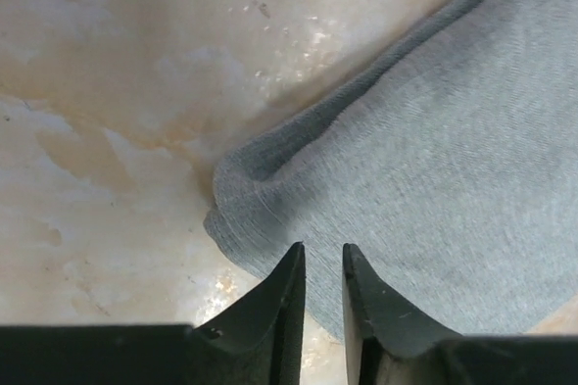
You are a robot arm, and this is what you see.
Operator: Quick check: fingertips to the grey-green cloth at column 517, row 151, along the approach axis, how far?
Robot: Looks like 0.063 m.
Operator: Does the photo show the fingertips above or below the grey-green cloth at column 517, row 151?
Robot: In the photo, the fingertips are below the grey-green cloth at column 517, row 151.
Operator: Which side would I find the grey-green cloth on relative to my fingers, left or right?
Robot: Right!
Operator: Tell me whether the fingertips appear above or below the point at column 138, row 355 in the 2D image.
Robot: In the 2D image, the fingertips are above the point at column 138, row 355.
